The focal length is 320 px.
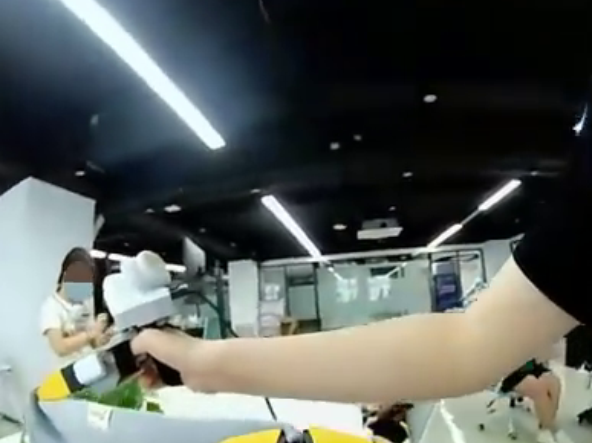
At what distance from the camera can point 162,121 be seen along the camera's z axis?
274.6cm

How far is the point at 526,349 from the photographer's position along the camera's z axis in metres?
0.200

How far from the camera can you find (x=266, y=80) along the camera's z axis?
2434mm

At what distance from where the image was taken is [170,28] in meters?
1.760

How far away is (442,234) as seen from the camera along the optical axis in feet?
16.503

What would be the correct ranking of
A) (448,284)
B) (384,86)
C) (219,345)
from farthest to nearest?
(448,284)
(384,86)
(219,345)

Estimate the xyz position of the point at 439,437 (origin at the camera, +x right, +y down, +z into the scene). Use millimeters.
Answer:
(1247, 1799, 2113)

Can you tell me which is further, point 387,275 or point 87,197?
point 387,275

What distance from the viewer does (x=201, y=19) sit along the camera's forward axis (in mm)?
1752

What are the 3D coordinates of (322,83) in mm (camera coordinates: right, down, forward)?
(202, -1160, 2520)

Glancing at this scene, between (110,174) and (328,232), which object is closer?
(110,174)

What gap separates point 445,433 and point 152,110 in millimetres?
3858

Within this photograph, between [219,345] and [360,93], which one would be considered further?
[360,93]

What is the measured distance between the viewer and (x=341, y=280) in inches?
205.68

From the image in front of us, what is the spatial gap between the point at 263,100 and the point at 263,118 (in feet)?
0.873

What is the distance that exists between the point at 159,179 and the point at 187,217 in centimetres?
100.2

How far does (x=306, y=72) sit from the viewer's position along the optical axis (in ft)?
7.839

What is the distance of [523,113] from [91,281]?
3958 mm

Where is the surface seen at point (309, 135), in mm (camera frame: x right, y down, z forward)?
(132, -885, 3226)

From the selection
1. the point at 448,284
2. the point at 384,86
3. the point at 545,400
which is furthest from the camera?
the point at 448,284

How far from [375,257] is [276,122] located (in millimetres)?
3136

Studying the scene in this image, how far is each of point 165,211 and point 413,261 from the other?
394.9cm

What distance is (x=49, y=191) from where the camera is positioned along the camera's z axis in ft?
9.043
